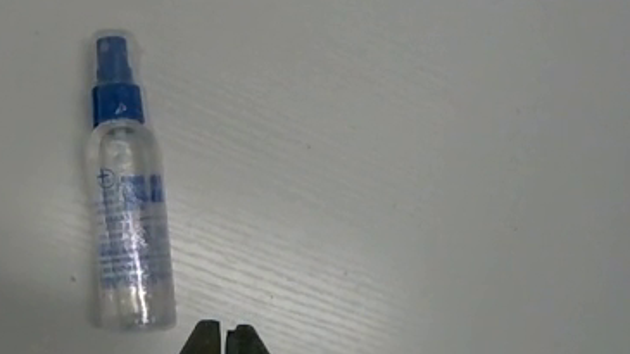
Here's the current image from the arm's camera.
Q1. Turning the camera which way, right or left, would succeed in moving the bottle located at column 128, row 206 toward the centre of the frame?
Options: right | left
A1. left

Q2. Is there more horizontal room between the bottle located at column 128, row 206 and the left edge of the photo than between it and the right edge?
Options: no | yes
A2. no

